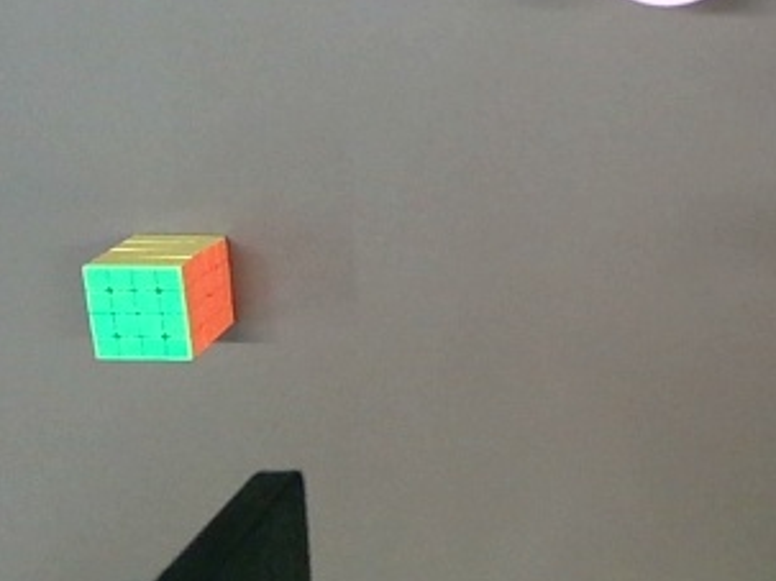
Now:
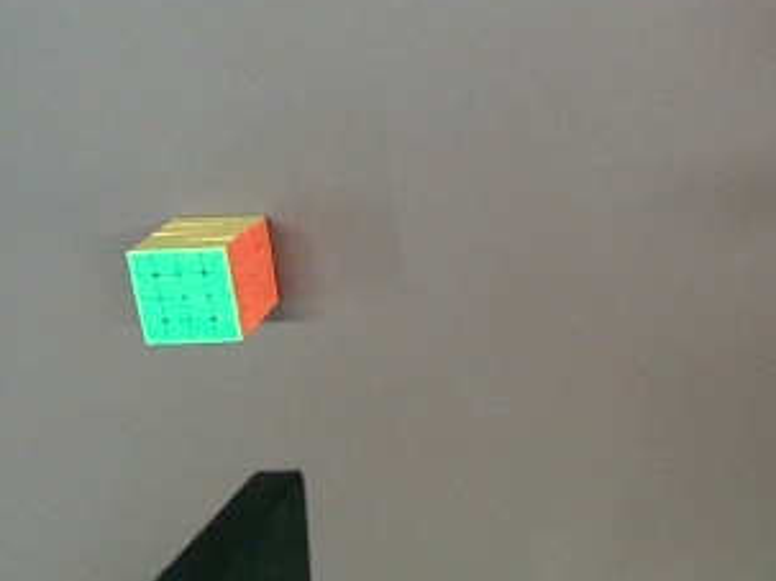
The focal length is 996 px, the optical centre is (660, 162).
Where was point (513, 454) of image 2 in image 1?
[459, 487]
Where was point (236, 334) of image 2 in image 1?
[187, 352]
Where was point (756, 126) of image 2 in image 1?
[714, 173]
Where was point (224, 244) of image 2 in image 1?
[180, 263]
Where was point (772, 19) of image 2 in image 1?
[733, 68]
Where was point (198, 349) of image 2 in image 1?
[147, 366]
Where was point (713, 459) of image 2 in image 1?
[658, 502]
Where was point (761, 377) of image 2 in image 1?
[710, 422]
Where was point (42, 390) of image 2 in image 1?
out of view
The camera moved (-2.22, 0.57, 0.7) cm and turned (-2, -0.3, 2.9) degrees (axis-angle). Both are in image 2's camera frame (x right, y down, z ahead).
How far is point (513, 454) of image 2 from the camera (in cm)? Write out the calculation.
Same point in image 1: (459, 487)
Lens distortion: small
Corrected for the turn = (459, 487) rotated by (2, 0.3, -2.9) degrees = (482, 458)
Shift in x = 482 − 513 = -31 px
Pixels from centre = 482 − 660 = -178 px
Depth = (focal length × move right − pixels from centre × move ahead) / shift = (996 × (-2.22) − (-178) × 0.7) / (-31) = (-2211.12 − (-124.6)) / (-31) = -2086.52 / (-31) = 67.3 cm
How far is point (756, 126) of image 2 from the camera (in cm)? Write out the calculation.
Same point in image 1: (714, 173)
Lens distortion: small
Corrected for the turn = (714, 173) rotated by (2, 0.3, -2.9) degrees = (719, 135)
Shift in x = 719 − 756 = -37 px
Pixels from centre = 719 − 660 = 59 px
Depth = (focal length × move right − pixels from centre × move ahead) / shift = (996 × (-2.22) − 59 × 0.7) / (-37) = (-2211.12 − 41.3) / (-37) = -2252.42 / (-37) = 60.9 cm
